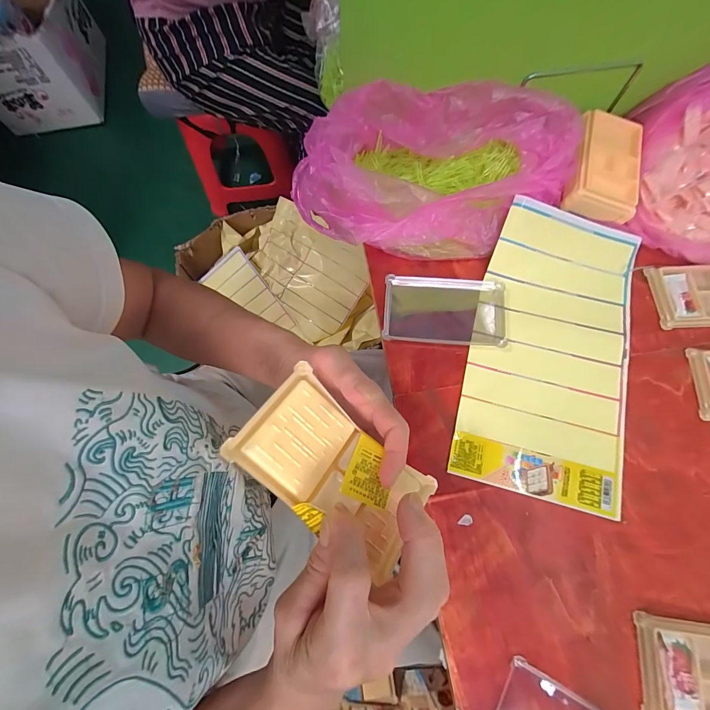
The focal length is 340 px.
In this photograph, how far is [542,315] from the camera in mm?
412

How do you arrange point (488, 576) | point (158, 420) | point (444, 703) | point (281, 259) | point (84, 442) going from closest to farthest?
point (84, 442)
point (158, 420)
point (488, 576)
point (444, 703)
point (281, 259)

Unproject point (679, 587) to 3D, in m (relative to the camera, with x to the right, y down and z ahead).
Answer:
(0.310, 0.222, 0.326)

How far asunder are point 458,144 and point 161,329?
436mm

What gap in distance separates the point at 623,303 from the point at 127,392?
1.681ft

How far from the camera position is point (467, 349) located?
39.7cm

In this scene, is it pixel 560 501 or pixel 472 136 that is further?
pixel 472 136

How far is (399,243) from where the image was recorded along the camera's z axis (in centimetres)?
42.0

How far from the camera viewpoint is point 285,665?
6.92 inches

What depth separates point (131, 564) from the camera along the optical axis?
191mm

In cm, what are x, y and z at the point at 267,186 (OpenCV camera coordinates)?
(-31.0, -59.5, 120.2)

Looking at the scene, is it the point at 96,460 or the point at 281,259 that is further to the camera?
the point at 281,259

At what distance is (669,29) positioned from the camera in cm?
38.4

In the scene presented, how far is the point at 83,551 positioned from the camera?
0.170 m

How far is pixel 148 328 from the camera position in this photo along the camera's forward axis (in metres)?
0.334

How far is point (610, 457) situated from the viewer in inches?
14.17

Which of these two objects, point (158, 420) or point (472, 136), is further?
point (472, 136)

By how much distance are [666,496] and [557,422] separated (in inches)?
4.93

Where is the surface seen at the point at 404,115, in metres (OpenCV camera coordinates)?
(0.060, -0.294, 0.418)

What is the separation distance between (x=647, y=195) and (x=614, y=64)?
0.535 ft

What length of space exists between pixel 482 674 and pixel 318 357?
324 mm

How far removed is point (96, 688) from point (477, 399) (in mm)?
356

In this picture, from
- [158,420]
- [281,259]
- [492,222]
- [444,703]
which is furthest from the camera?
[281,259]
